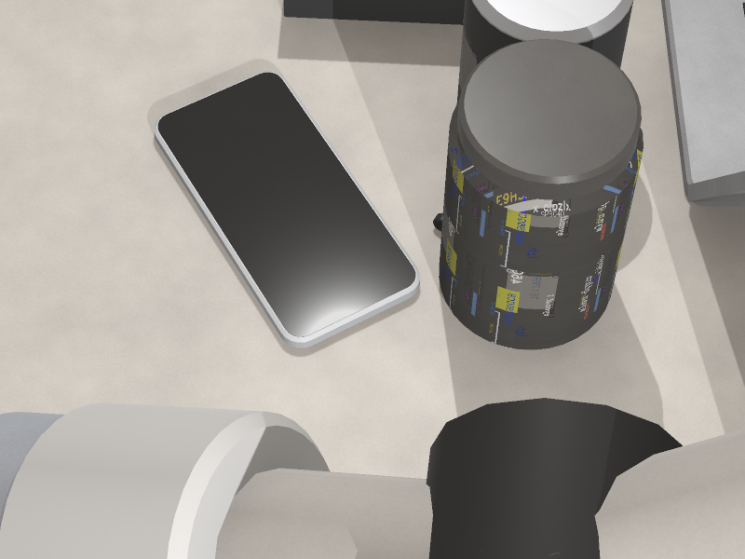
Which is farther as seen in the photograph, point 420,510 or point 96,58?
point 96,58

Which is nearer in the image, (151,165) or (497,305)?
(497,305)

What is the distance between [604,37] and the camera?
31.33 inches

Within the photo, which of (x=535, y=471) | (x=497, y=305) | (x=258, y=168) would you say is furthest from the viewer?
(x=258, y=168)

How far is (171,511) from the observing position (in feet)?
1.28

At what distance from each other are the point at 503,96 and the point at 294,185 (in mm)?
157

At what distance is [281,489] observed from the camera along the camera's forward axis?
0.40 meters

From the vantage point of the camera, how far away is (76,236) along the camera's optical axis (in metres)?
0.86

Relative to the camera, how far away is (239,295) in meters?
0.84

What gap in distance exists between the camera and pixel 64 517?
404 mm

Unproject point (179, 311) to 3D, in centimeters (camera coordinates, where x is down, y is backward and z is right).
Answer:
(1.5, -83.9, -8.8)

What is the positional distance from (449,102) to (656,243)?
4.95 inches

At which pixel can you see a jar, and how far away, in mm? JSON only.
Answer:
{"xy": [538, 192], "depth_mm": 727}

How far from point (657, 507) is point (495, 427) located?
38 mm

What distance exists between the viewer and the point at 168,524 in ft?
1.28

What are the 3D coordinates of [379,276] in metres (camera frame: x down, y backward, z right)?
(-0.001, -0.840, 0.003)

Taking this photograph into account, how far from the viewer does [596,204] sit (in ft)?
2.42

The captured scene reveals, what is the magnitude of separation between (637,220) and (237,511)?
19.70 inches
